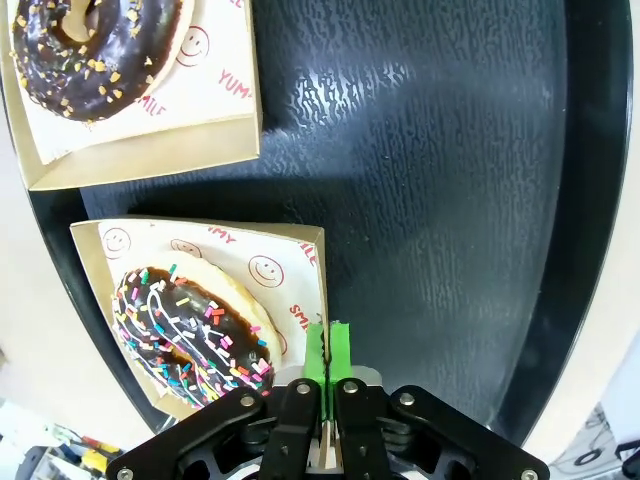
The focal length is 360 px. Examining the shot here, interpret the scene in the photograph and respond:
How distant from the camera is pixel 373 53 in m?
0.13

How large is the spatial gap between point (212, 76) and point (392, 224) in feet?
0.33

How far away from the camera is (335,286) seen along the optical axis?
0.591 feet

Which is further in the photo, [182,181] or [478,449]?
[182,181]

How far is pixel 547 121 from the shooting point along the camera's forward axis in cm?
12.7

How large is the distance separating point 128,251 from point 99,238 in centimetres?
2.4

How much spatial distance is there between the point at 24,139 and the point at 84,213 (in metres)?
0.06

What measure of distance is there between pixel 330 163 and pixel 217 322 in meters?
0.08

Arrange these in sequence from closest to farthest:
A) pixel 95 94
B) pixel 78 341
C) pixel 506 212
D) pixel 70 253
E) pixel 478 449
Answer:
1. pixel 478 449
2. pixel 95 94
3. pixel 506 212
4. pixel 70 253
5. pixel 78 341

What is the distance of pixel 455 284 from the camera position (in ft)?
0.56

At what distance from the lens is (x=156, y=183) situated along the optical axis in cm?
16.4

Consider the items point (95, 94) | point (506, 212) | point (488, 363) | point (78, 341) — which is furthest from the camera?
point (78, 341)

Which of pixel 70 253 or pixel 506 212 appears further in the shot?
pixel 70 253

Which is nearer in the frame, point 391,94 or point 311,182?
point 391,94

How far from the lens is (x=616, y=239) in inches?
6.01

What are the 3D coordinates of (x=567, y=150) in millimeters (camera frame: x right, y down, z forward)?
(107, -43, 131)

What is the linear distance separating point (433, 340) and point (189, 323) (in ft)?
0.42

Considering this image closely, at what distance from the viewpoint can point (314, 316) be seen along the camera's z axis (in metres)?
0.15

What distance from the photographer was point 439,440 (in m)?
0.08

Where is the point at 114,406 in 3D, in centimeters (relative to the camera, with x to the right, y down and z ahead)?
(-20.6, 15.5, 29.1)

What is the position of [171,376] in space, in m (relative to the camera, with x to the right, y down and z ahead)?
(-0.079, 0.066, 0.168)

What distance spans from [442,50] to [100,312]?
23.5 centimetres

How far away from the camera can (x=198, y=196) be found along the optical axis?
0.539ft
